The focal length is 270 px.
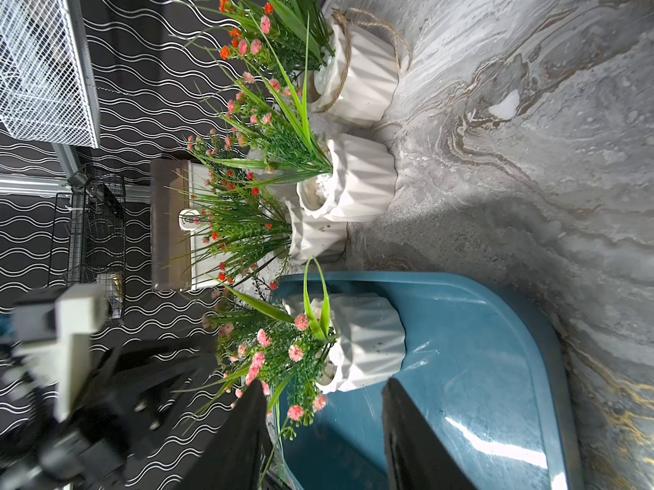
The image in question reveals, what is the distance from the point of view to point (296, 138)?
25.4 cm

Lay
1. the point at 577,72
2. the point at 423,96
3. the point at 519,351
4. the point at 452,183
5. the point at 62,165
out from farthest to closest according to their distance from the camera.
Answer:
the point at 62,165 > the point at 423,96 > the point at 452,183 > the point at 519,351 > the point at 577,72

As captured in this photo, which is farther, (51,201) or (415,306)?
(51,201)

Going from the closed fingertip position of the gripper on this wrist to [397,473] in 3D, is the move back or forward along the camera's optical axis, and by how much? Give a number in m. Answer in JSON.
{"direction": "back", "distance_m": 0.018}

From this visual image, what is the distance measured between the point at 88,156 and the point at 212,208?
565mm

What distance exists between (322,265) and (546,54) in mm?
300

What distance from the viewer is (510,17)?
20.5 cm

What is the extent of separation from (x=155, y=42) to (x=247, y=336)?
19.55 inches

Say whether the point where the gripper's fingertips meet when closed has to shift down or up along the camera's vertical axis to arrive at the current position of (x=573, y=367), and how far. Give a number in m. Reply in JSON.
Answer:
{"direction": "down", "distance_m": 0.025}

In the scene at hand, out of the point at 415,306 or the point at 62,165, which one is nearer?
the point at 415,306

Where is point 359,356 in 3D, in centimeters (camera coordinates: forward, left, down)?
(25.4, -3.0, 9.5)

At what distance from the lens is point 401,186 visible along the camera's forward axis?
295mm

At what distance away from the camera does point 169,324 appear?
30.92 inches

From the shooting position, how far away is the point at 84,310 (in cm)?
20.2

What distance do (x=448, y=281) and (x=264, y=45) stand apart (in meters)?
0.223

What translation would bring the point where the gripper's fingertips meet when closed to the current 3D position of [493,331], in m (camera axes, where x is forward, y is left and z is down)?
(0.123, -0.132, 0.015)

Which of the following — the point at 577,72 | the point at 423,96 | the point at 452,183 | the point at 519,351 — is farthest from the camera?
the point at 423,96

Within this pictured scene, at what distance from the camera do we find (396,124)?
0.299 metres

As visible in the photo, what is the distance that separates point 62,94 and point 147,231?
493mm

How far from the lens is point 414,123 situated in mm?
280

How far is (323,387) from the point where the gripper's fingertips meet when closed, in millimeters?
165

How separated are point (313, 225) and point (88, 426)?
267mm

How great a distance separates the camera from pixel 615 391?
163mm

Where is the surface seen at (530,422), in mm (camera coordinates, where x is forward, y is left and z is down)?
(199, -146, 118)

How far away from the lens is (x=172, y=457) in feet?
2.300

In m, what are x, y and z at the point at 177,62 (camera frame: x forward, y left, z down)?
(0.501, 0.276, -0.315)
